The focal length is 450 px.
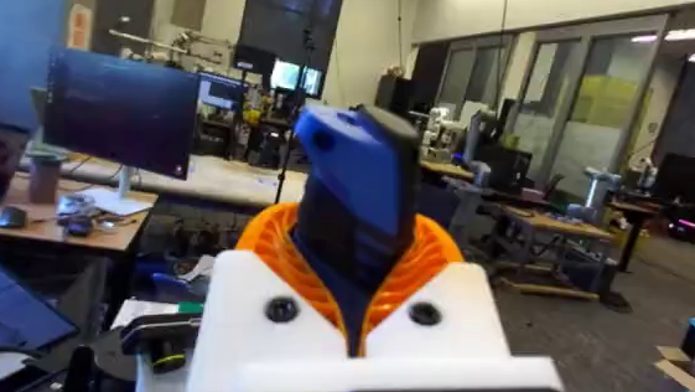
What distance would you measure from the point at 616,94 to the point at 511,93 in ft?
4.360

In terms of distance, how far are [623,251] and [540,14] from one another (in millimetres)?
3207

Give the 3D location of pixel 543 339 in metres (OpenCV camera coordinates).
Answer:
(1.482, 1.086, 3.446)

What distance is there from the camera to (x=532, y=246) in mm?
4632

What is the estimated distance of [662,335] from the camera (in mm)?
4077

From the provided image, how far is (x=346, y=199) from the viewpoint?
16.7 cm

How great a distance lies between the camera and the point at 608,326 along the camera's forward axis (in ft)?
13.218

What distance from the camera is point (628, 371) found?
3.224 metres

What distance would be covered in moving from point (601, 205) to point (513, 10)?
2.948 metres

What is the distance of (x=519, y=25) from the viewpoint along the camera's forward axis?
600.5cm

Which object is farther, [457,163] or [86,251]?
[457,163]

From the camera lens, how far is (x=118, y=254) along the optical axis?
139.4 centimetres

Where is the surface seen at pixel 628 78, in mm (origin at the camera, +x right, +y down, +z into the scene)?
(3378, -1410, 5425)

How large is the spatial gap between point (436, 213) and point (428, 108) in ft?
11.779

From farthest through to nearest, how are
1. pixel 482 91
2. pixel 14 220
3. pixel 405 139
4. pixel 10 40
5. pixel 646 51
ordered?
pixel 482 91 → pixel 646 51 → pixel 10 40 → pixel 14 220 → pixel 405 139

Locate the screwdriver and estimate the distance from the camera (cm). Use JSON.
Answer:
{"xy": [354, 202], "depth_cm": 16.7}

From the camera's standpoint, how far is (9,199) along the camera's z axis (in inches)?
60.04

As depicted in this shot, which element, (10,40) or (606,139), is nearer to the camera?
(10,40)
